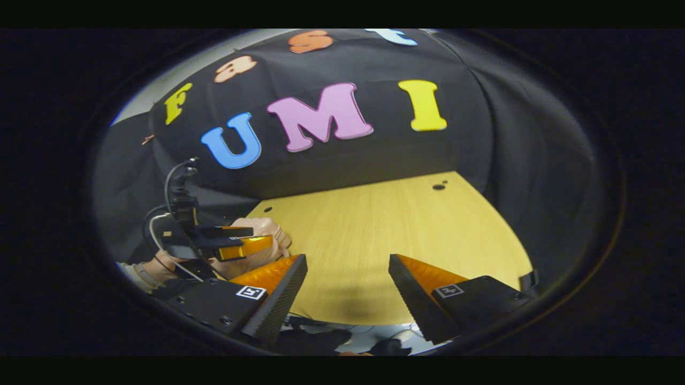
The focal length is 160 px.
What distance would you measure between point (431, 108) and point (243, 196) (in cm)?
109.7

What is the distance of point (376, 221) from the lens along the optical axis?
527mm

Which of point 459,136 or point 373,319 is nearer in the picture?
point 373,319

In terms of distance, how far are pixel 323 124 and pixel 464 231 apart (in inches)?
25.95

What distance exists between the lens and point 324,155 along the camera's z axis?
673mm

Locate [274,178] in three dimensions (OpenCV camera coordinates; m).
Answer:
(-0.348, -0.157, 0.767)

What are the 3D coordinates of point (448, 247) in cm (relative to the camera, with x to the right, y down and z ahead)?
(28.1, 12.8, 34.4)

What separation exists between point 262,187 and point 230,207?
0.904 ft

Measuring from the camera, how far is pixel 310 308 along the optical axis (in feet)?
1.007

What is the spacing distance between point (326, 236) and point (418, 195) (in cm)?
38.0

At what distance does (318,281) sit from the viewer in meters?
0.382

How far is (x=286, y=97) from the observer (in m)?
0.462

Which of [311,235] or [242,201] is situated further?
[242,201]

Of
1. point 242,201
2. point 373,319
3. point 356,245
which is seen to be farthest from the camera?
point 242,201

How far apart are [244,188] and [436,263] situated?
0.961 meters

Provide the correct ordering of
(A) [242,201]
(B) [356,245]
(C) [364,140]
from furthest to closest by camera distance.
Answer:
(A) [242,201], (C) [364,140], (B) [356,245]

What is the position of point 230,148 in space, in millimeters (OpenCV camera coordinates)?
(-564, -325, 602)

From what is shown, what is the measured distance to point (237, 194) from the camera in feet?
2.599

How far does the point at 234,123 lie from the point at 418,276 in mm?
863

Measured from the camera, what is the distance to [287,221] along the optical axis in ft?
2.232

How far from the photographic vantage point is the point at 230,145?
59.4 centimetres

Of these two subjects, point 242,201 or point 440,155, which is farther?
point 242,201

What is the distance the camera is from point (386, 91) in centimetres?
44.1
